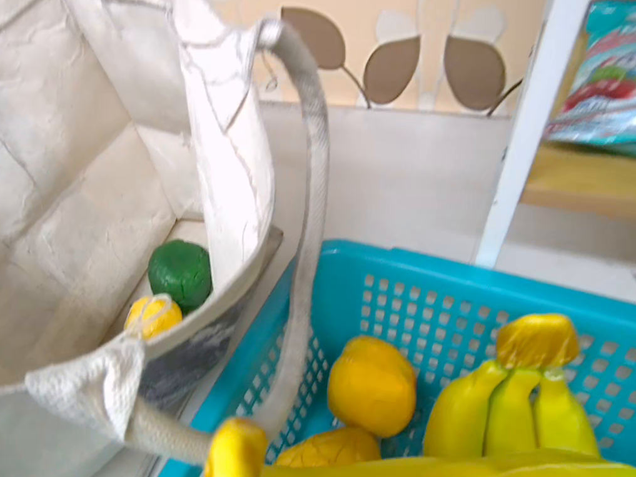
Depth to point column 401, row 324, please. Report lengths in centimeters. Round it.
33 centimeters

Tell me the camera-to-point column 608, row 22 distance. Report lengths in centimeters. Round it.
33 centimeters

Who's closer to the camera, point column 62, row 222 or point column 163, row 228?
Point column 62, row 222

